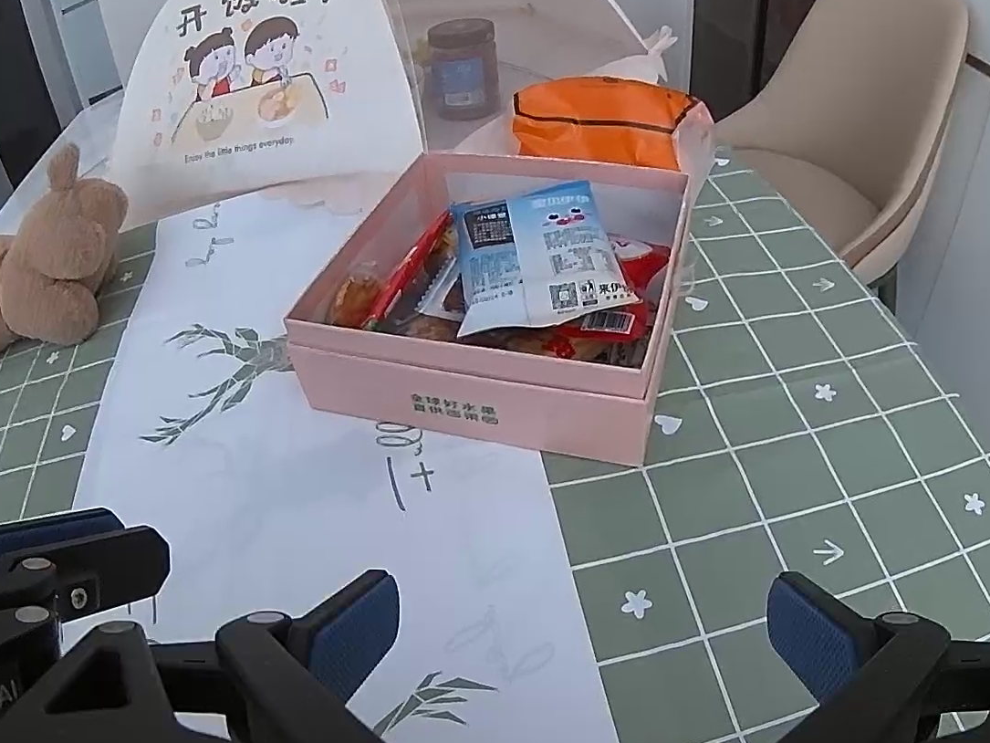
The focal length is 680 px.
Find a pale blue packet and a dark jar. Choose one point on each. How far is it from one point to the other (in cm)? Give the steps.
Pale blue packet: pixel (537, 259), depth ≈ 35.9 cm
Dark jar: pixel (462, 46), depth ≈ 59.7 cm
Offset across the image ≈ 30.0 cm
Depth offset = 59.7 - 35.9 = 23.8 cm
Total distance = √(offset across the image² + depth offset²) = √(30.0² + 23.8²) = 38.3 cm
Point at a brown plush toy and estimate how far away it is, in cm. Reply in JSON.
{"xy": [31, 284], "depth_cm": 40.0}
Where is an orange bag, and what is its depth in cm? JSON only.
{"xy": [604, 120], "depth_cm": 51.4}
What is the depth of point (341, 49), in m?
0.505
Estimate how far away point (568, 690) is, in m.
0.276
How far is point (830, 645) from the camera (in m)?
0.102
